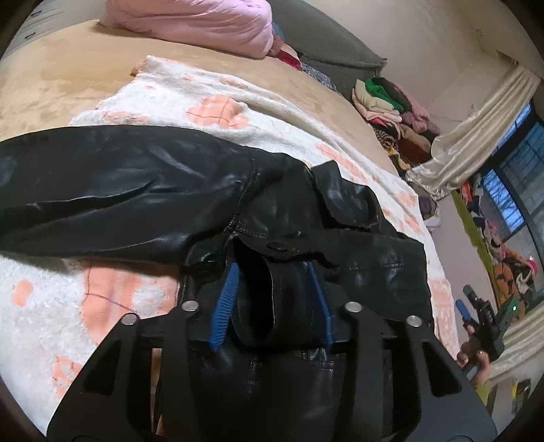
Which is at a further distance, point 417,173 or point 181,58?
point 417,173

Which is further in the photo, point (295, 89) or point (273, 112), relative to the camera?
point (295, 89)

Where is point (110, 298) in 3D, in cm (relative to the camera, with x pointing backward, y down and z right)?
(-10.3, 5.6, -11.1)

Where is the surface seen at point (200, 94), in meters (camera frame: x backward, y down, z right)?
(-0.302, -0.211, -0.124)

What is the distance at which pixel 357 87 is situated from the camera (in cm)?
153.5

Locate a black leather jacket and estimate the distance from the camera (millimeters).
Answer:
(142, 190), 149 millimeters

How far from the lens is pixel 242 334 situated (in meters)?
0.129

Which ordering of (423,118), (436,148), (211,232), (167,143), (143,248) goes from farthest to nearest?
(436,148) > (423,118) > (167,143) > (211,232) > (143,248)

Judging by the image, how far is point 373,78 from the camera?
4.612ft

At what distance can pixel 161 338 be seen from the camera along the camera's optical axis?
0.061 metres

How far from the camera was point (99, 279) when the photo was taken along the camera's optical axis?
0.341ft

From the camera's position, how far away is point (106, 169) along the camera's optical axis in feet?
0.451

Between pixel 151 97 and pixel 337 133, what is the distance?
1.930 feet

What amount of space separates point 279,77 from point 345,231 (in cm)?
80.7

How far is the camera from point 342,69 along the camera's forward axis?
1.479 metres

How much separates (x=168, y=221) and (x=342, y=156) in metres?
0.493

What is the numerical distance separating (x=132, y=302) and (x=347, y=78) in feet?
6.893

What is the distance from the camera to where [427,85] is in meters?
1.560
